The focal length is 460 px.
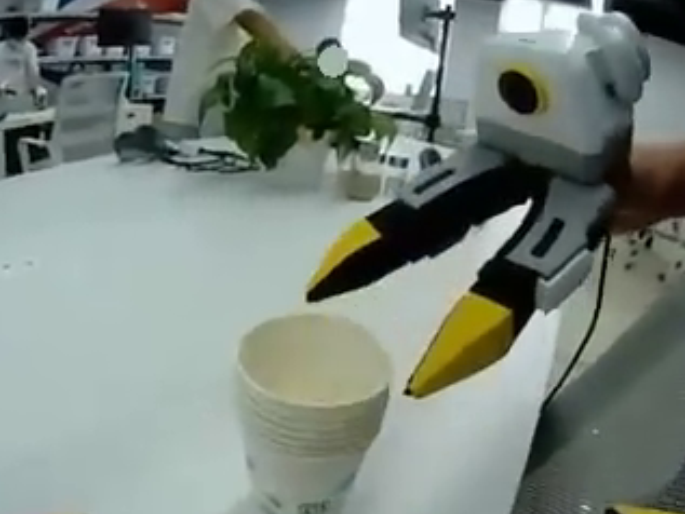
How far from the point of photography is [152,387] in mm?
329

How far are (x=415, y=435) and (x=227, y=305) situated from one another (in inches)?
9.60

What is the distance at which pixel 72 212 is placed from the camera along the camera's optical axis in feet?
2.280

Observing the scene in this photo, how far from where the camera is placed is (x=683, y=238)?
2893 mm

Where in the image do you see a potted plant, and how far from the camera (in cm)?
(286, 104), 80.3 cm

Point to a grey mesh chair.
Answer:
(660,439)

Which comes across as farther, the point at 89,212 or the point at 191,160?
the point at 191,160

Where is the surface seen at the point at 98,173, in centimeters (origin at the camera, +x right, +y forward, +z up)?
(-58.0, 97.3, 21.2)

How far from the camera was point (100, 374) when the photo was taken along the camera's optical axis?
33.2 cm

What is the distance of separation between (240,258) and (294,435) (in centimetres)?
42.8

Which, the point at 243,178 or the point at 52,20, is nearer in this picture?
the point at 243,178

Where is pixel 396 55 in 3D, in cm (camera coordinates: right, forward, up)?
(69.0, 555.7, 265.8)

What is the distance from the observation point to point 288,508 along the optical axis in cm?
20.9

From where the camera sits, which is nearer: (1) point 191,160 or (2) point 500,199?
(2) point 500,199

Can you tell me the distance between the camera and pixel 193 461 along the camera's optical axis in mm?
268

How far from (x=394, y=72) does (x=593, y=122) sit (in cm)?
594.3

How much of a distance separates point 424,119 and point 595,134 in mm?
2253

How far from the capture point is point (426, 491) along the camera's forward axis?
0.268m

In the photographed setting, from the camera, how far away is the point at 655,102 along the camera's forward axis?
4.286 meters
